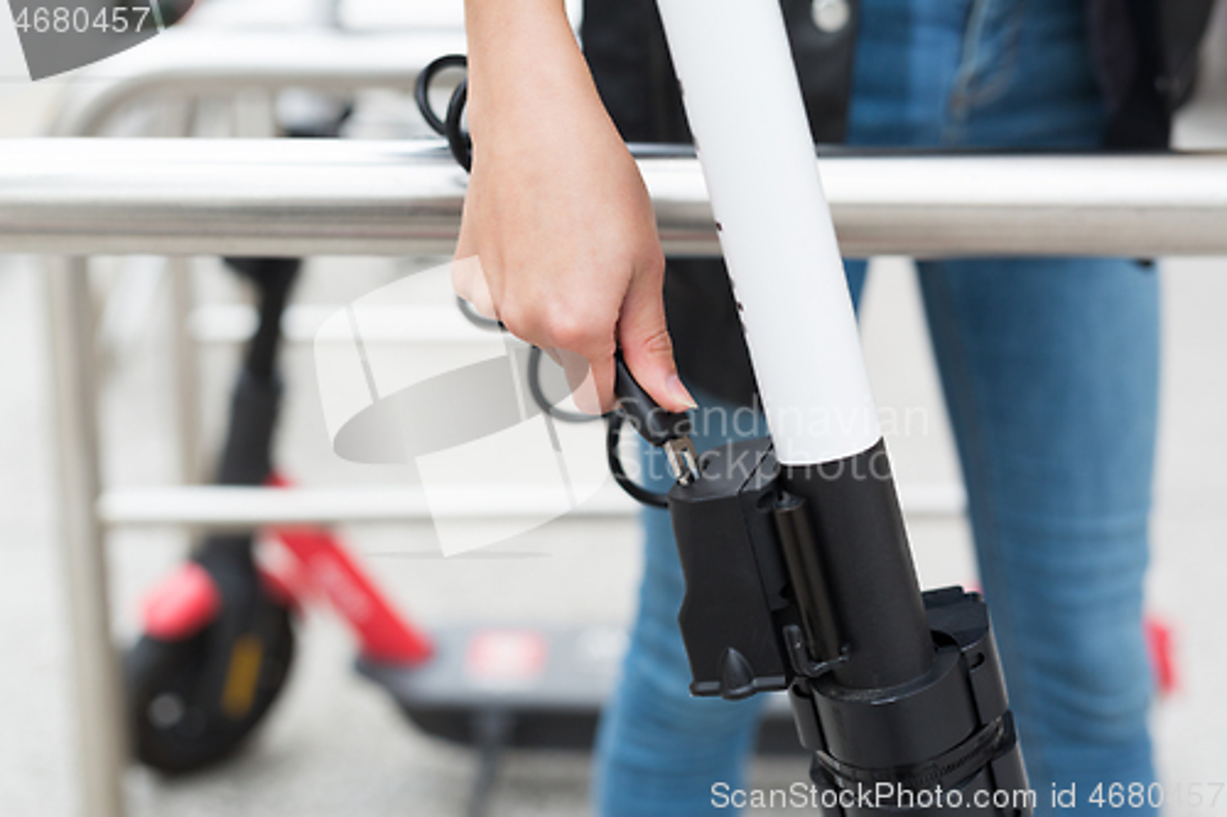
Would the scooter wheel at (204, 693) be farther from the viewpoint than the surface at (838, 577)?
Yes.
What is the depth value of the surface at (60, 217) in mm?
~1000 mm.
Looking at this photo, what's the depth of the surface at (384, 185) in mm?
~998 mm.
Distance of the surface at (1122, 393) from the lens in mm?
~1245 mm.
How distant is the scooter wheel at (204, 693) from the surface at (1122, 393) in mm?
~1039 mm.
